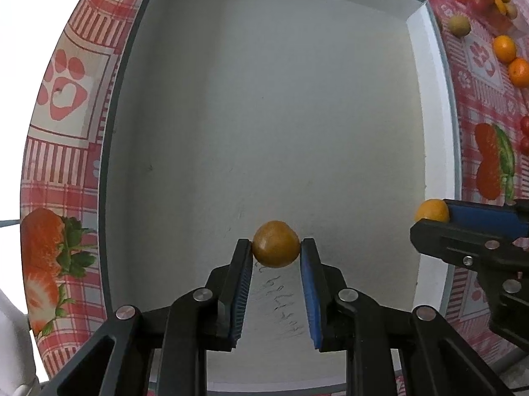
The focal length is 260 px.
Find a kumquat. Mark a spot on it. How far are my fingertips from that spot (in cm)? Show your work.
Where the fingertips would meet: pixel (276, 246), depth ≈ 13.1 cm
Kumquat: pixel (276, 243), depth ≈ 12.4 cm
Forward = object depth - fingertip depth = 12.4 - 13.1 = -0.7 cm
Right of the fingertips ≈ 0.0 cm
Down from the fingertips ≈ -0.4 cm
Straight-line distance = √(forward² + right² + down²) = √((-0.7)² + 0.0² + (-0.4)²) = 0.8 cm
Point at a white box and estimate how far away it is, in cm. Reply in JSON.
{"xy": [433, 72], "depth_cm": 16.1}
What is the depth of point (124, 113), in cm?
12.5
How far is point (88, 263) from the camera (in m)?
0.132
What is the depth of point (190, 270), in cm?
14.4
